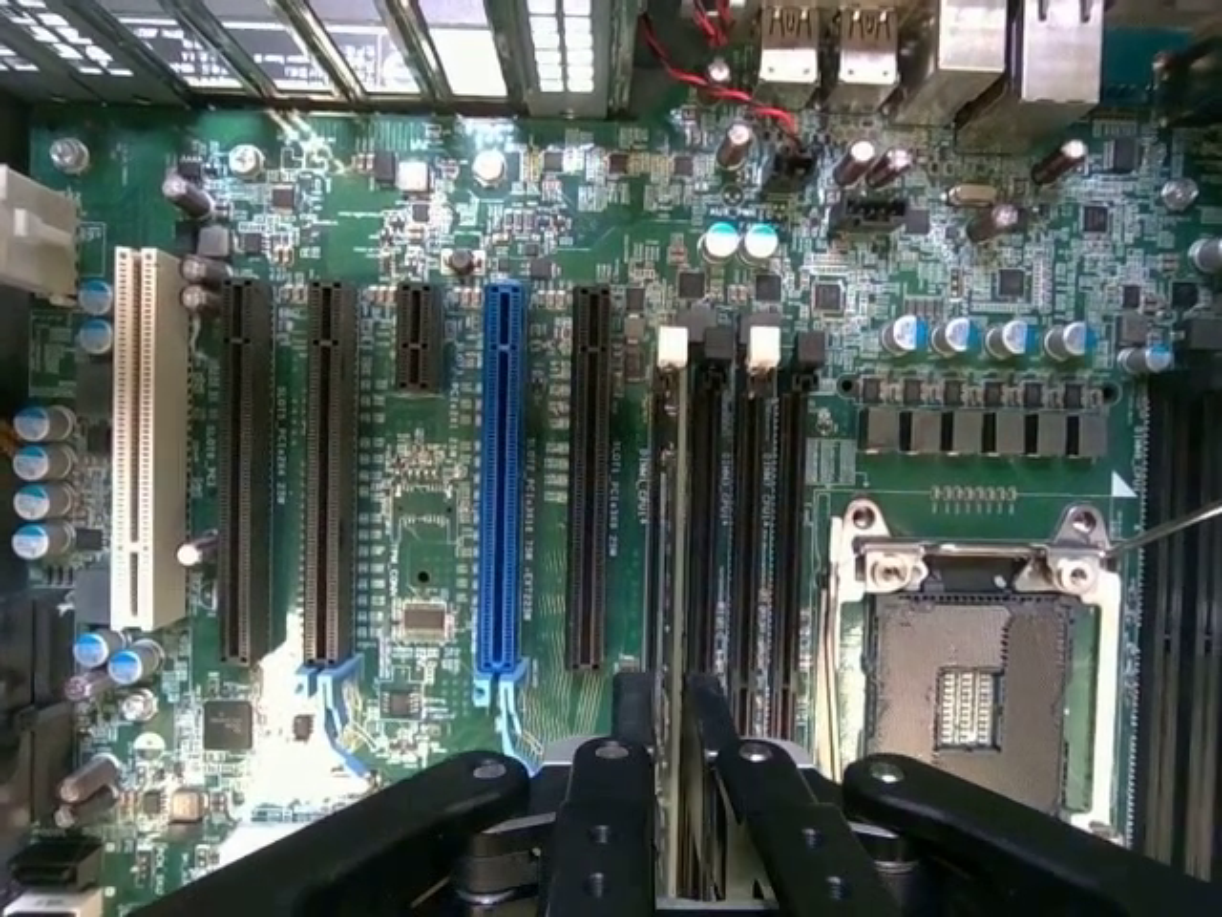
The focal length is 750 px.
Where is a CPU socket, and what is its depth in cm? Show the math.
Location: (984, 671)
Edges: (817, 659), (1118, 668)
Span in pixels = sqrt((1118 - 817)^2 + (668 - 659)^2) = 301 px
Actual span ≈ 7.7 cm
Distance from the camera = focal length * actual span / span in pixels = 750 * 7.7 / 301 = 19.2 cm
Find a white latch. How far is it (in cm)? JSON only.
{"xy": [671, 346], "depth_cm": 16.6}
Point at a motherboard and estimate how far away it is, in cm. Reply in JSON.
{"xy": [421, 478], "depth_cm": 18.3}
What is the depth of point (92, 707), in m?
0.182
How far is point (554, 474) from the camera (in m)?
0.183
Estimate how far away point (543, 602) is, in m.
0.184
